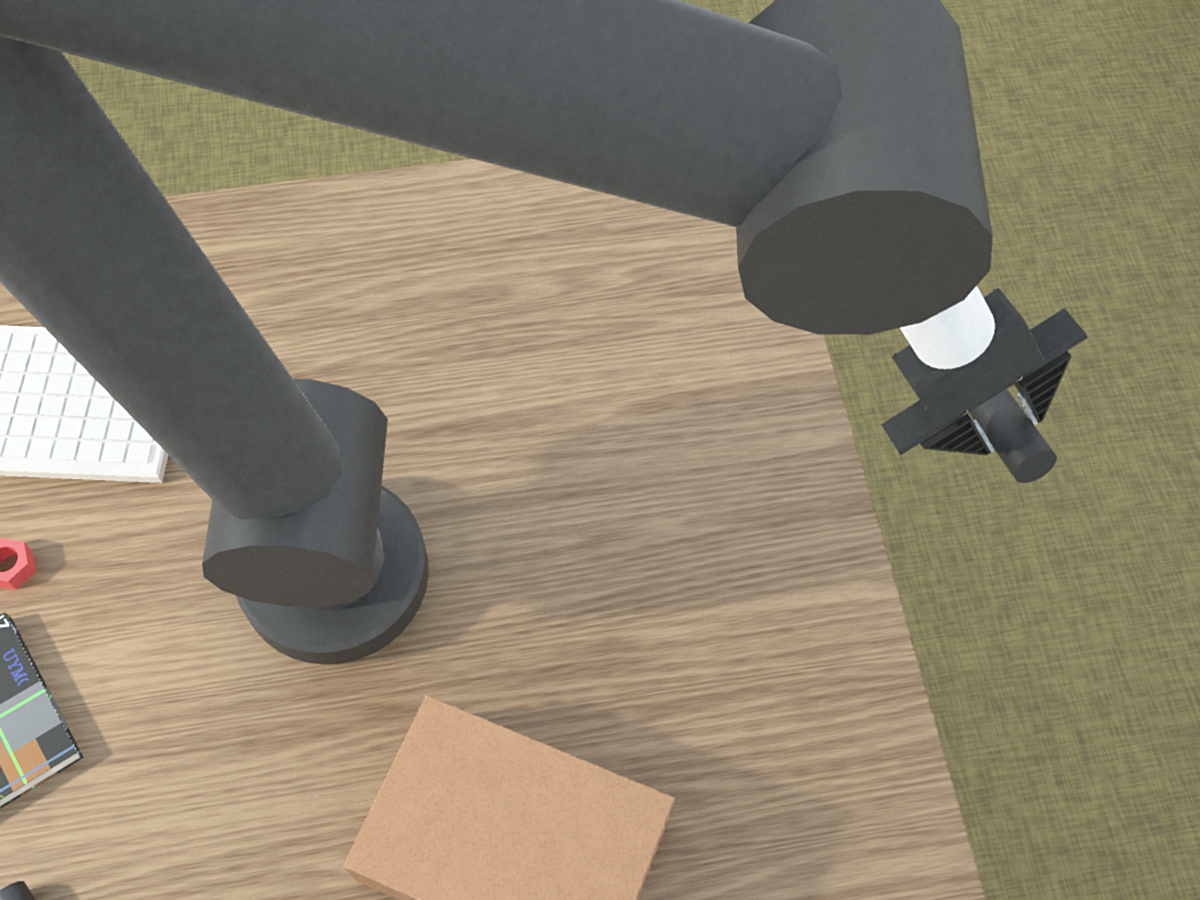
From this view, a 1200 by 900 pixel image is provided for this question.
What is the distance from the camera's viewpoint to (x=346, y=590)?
83.8cm

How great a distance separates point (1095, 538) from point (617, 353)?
1.036m

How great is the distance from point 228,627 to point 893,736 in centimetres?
48.9

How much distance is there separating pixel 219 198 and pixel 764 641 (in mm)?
607

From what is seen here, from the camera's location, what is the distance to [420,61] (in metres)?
0.462

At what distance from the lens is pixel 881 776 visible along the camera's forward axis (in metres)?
0.909

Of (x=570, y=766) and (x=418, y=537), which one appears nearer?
(x=570, y=766)

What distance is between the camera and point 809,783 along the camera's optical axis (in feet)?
2.974

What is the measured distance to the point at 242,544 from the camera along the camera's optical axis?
0.776 metres

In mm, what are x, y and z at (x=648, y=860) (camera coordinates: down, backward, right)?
(261, -824, 31)

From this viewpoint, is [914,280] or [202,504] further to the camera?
[202,504]

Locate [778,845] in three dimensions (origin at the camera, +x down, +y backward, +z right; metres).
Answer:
(0.271, -0.887, 0.122)

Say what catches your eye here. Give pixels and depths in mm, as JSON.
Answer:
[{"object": "cylinder", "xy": [1015, 438], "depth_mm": 743}]

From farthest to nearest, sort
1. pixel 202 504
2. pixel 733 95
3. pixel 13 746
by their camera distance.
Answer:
pixel 202 504 > pixel 13 746 > pixel 733 95

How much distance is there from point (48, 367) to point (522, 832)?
539 millimetres

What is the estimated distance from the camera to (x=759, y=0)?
2.283 meters

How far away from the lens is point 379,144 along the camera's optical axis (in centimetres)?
212.7

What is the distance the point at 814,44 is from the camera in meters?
0.544
